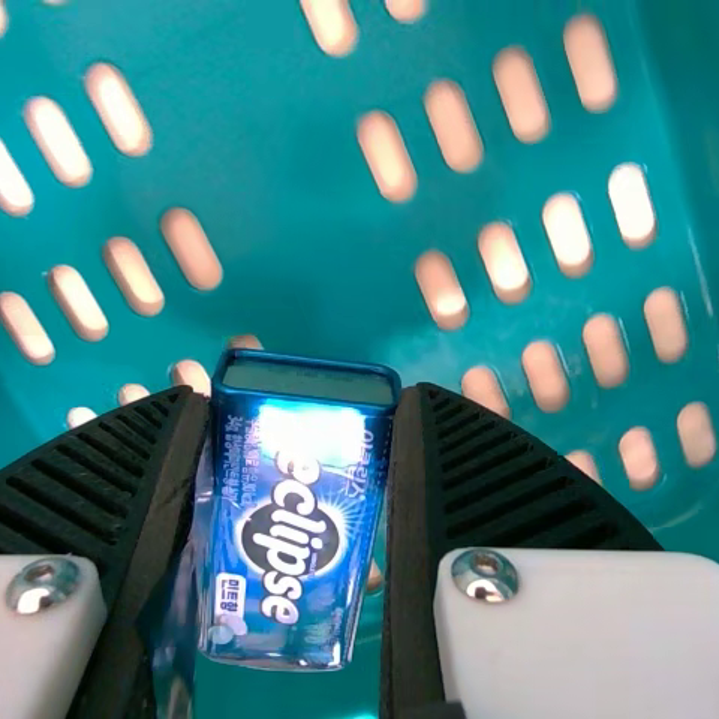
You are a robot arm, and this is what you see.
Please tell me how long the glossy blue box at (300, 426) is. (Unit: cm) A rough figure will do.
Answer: 7 centimeters
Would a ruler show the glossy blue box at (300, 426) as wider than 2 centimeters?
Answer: Yes
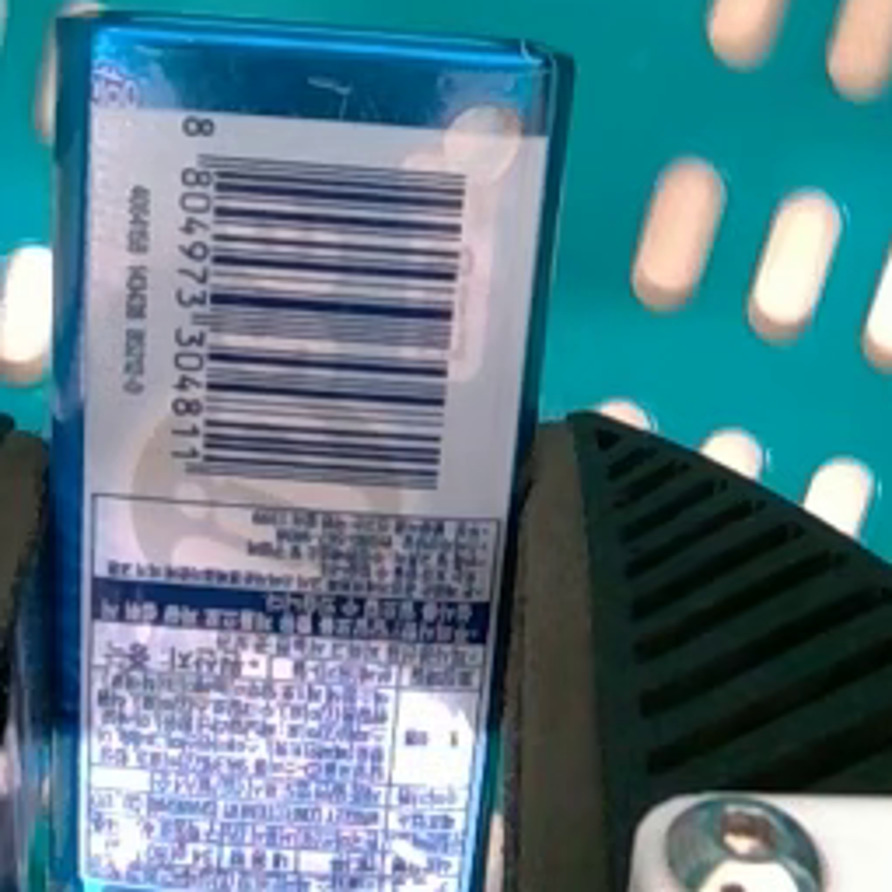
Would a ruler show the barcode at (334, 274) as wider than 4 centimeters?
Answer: No
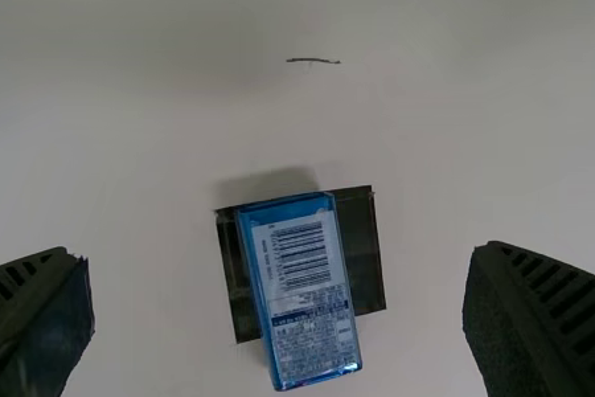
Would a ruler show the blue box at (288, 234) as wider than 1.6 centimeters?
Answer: Yes
